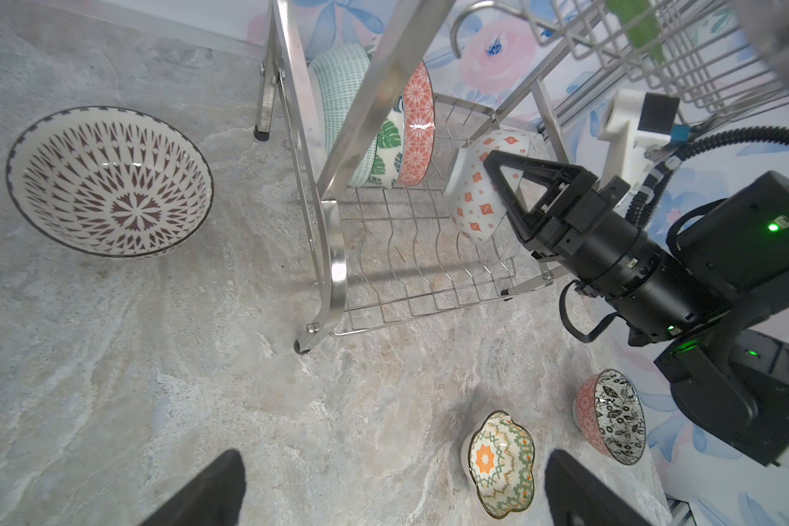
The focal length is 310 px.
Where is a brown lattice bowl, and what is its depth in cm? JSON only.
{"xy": [108, 178], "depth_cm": 25.8}
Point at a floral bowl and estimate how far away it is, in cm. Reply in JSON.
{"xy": [609, 417], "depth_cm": 48.5}
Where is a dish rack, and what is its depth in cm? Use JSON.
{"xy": [397, 266], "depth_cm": 39.7}
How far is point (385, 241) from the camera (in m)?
0.40
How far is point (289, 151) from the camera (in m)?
0.37
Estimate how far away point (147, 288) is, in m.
0.27
